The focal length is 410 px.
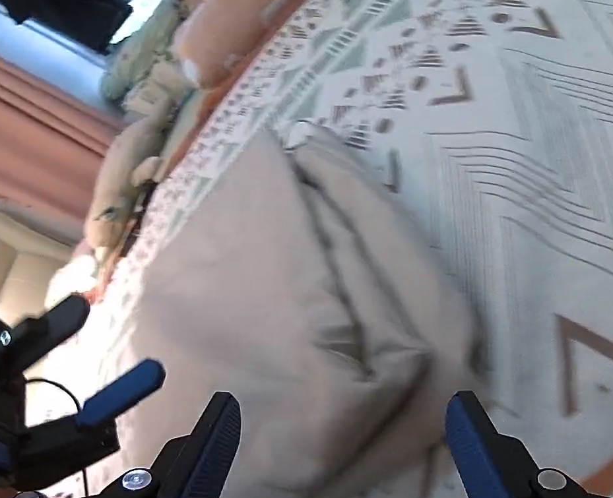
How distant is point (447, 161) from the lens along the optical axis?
0.226 meters

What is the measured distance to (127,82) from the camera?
1698mm

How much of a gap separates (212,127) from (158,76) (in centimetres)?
106.3

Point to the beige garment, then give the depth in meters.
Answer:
(269, 291), 0.289 meters

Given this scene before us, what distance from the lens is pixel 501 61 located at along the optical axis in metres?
0.218

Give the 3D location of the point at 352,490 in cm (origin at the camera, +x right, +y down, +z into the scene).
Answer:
(2.2, 12.4, 18.2)

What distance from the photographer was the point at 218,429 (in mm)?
93

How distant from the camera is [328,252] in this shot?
0.872 feet

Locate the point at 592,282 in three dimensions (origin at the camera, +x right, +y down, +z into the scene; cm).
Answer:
(11.4, 1.0, 13.2)

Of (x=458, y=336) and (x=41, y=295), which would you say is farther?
(x=41, y=295)

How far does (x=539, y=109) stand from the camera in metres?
0.183

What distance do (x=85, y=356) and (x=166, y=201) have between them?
0.529m

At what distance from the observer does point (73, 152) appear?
1629 mm

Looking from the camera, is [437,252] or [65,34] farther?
[65,34]

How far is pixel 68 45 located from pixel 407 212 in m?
2.628

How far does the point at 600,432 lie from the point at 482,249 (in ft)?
0.338

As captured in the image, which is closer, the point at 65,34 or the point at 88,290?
the point at 88,290

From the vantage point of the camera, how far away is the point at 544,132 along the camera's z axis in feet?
0.577
